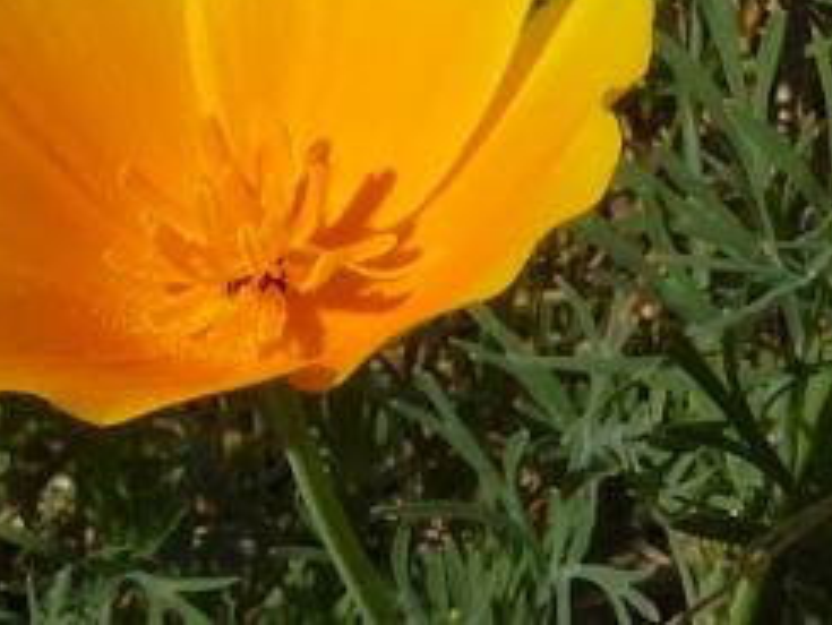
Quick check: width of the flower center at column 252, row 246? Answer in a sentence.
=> A grasp on the flower center at column 252, row 246 requires a jaw opening of about 0.9 inches.
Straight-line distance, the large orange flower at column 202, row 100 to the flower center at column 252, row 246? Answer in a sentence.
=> The large orange flower at column 202, row 100 and the flower center at column 252, row 246 are 0.7 inches apart.
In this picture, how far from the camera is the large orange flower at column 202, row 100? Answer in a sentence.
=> In this image, the depth of the large orange flower at column 202, row 100 is roughly 12.2 inches.
